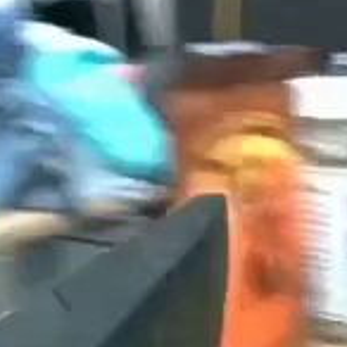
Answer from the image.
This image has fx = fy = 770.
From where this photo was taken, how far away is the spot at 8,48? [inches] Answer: 56.6 in
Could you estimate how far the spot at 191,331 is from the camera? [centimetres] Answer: 8.2 cm
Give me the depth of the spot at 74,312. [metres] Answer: 0.074 m
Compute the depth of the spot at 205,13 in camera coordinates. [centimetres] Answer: 364.6 cm
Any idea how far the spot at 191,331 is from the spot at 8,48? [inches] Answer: 55.4 in
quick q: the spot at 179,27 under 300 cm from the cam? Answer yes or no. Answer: No
